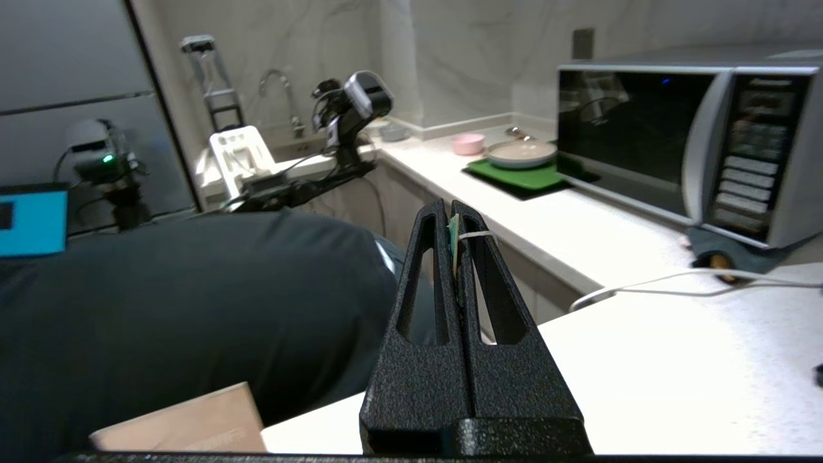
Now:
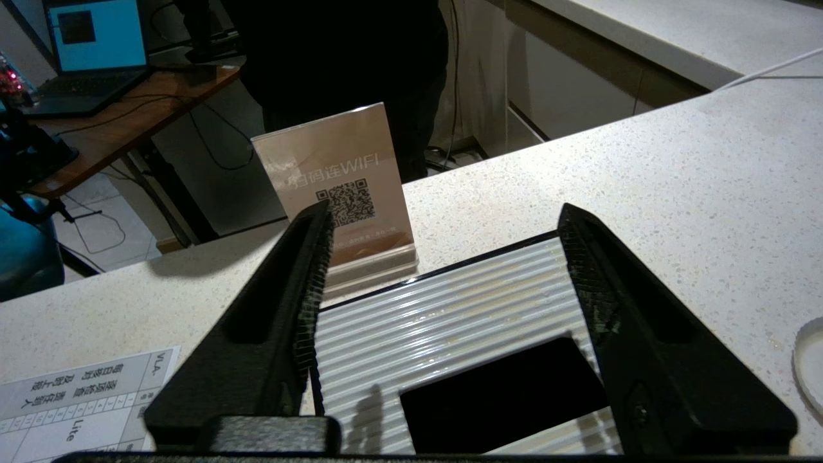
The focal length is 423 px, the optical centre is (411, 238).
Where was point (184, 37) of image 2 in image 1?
[110, 224]
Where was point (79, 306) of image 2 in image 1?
out of view
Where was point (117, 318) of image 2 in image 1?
out of view
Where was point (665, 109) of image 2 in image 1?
[545, 327]
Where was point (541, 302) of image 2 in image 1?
out of view
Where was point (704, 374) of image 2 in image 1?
on the gripper
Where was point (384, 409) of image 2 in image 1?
out of view
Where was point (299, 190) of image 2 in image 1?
out of view
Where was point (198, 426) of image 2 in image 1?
on the gripper
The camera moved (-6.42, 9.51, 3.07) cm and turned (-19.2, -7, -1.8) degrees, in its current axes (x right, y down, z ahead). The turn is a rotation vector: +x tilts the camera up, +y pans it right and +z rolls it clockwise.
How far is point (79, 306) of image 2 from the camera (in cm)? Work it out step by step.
Same point in image 1: out of view, so can't triangulate
Depth ≈ 43.8 cm
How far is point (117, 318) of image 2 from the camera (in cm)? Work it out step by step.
Same point in image 1: out of view, so can't triangulate
Depth ≈ 41.7 cm
